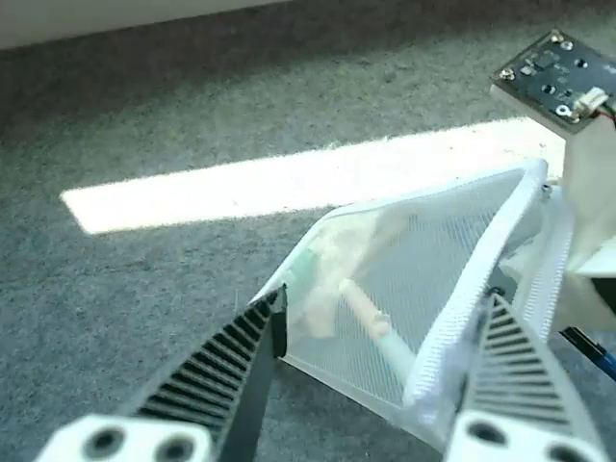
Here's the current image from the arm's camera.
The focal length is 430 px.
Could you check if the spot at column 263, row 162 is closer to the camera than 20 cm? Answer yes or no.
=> No.
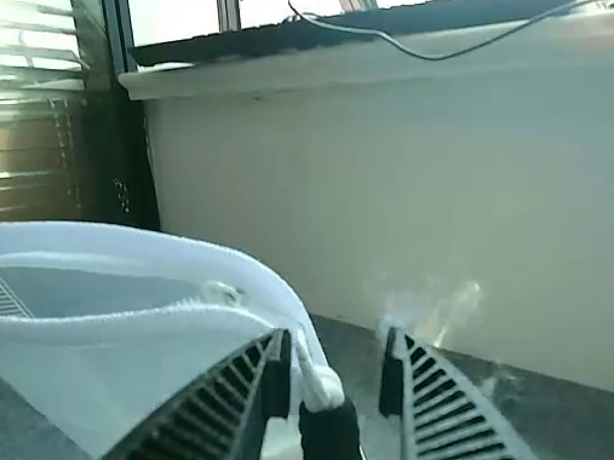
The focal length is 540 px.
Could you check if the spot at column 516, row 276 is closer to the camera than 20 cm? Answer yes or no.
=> No.
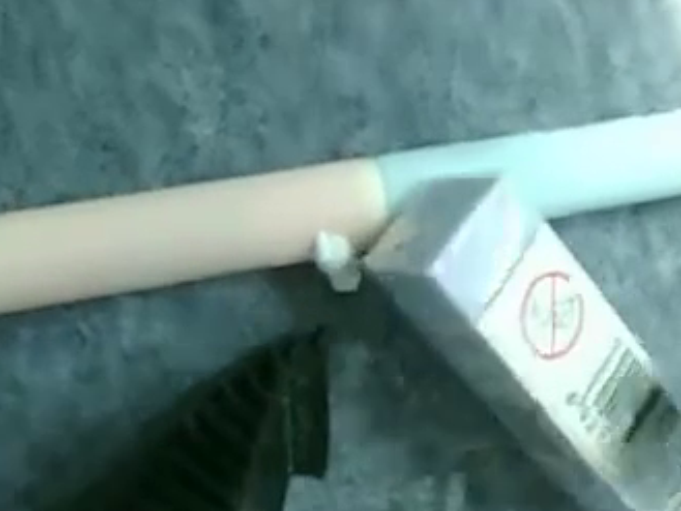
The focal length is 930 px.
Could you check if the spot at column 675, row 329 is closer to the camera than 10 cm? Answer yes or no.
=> No.
